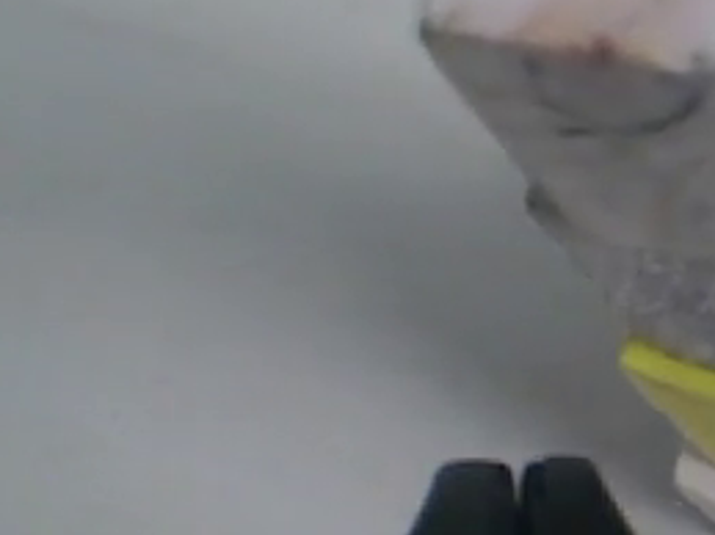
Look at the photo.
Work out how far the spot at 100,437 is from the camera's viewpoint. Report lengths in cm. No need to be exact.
From where the picture was taken, the spot at 100,437 is about 40 cm away.
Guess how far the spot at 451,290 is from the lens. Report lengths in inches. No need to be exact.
From the lens, the spot at 451,290 is about 14 in away.
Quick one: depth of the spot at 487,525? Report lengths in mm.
In camera coordinates, the spot at 487,525 has a depth of 103 mm.
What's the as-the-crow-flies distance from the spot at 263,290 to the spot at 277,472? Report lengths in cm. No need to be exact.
distance from the spot at 263,290 to the spot at 277,472 is roughly 5 cm
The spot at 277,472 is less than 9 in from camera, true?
no
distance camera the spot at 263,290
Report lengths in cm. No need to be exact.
Measured from the camera, the spot at 263,290 is 39 cm away.
